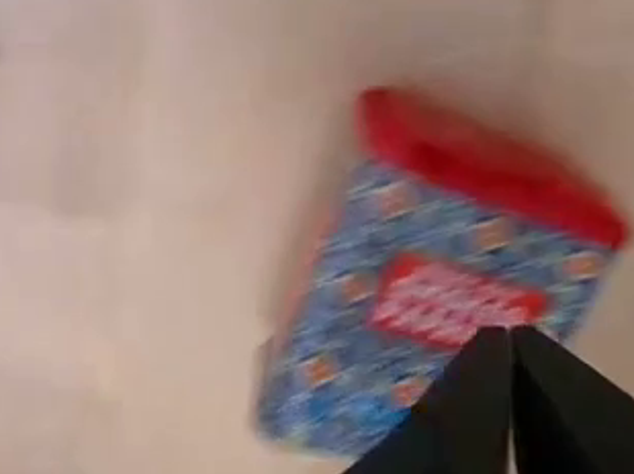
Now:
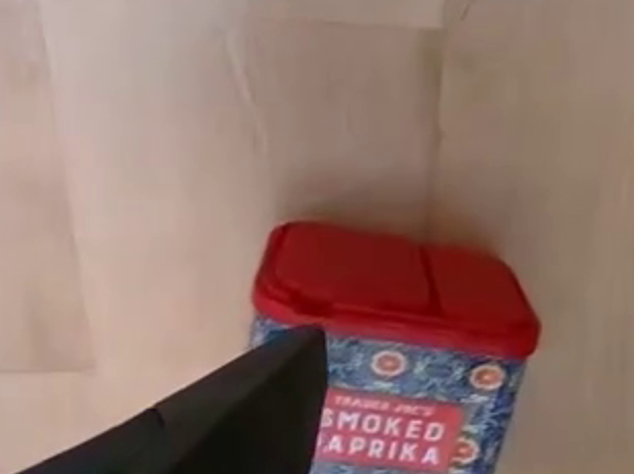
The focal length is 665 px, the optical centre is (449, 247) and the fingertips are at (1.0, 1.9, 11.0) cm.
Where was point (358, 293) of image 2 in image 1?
[471, 158]
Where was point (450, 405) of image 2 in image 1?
[537, 291]
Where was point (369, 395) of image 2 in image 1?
[458, 268]
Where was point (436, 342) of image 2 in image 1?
[549, 218]
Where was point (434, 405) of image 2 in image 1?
[521, 289]
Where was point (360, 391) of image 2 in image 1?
[451, 263]
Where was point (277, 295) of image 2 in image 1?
[402, 139]
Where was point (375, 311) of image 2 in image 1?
[489, 177]
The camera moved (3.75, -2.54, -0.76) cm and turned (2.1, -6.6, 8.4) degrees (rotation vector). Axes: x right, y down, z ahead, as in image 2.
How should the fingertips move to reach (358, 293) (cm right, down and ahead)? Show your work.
Same point in image 1: (471, 158)
Lens distortion: small
With the camera's turn undone = (471, 158) rotated by (-2.1, 6.6, -8.4) degrees = (536, 174)
Shift in x = 536 − 358 = 178 px
Pixels from centre = 536 − 449 = 87 px
Depth = (focal length × move right − pixels from centre × move ahead) / shift = (665 × 3.75 − 87 × (-0.76)) / 178 = (2493.75 − (-66.12)) / 178 = 2559.87 / 178 = 14.4 cm
Right of the camera = (x − centre x) × depth / focal length = (358 − 449) × 14.4 / 665 = -2.0 cm
Down from the camera = (y − centre y) × depth / focal length = (293 − 247) × 14.4 / 665 = 1.0 cm
Offset = (right, down, depth) − fingertips = (-2.0, 1.0, 14.4) − (1.0, 1.9, 11.0) = (-3.0, -0.9, 3.4) cm
Would the fingertips close on that exact spot? no
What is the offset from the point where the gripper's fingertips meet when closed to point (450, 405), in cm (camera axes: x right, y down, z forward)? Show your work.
Same point in image 1: (537, 291)
Lens distortion: small
With the camera's turn undone = (537, 291) rotated by (-2.1, 6.6, -8.4) degrees = (624, 297)
Shift in x = 624 − 450 = 174 px
Pixels from centre = 624 − 449 = 175 px
Depth = (focal length × move right − pixels from centre × move ahead) / shift = (665 × 3.75 − 175 × (-0.76)) / 174 = (2493.75 − (-133)) / 174 = 2626.75 / 174 = 15.1 cm
Right of the camera = (x − centre x) × depth / focal length = (450 − 449) × 15.1 / 665 = 0.0 cm
Down from the camera = (y − centre y) × depth / focal length = (405 − 247) × 15.1 / 665 = 3.6 cm
Offset = (right, down, depth) − fingertips = (0.0, 3.6, 15.1) − (1.0, 1.9, 11.0) = (-1.0, 1.7, 4.1) cm
Would the fingertips close on that exact spot? no
